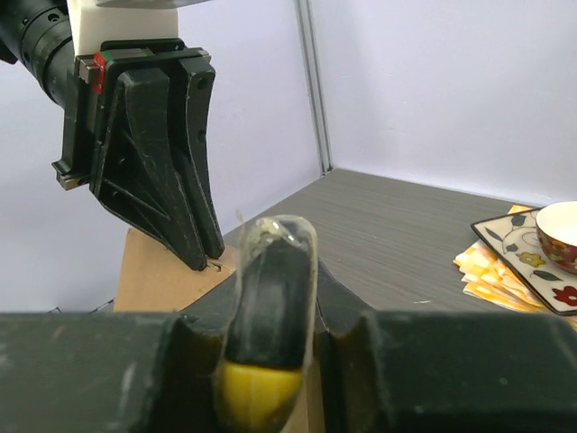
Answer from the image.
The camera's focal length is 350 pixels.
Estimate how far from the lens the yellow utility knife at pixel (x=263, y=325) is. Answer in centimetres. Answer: Approximately 5.8 cm.
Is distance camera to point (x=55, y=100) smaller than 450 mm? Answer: Yes
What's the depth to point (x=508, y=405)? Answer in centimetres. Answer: 2.9 cm, roughly.
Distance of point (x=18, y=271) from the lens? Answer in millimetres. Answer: Its depth is about 577 mm.
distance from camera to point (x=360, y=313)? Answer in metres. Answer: It's 0.079 m away.
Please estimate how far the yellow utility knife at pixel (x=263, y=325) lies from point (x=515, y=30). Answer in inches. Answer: approx 28.0 in
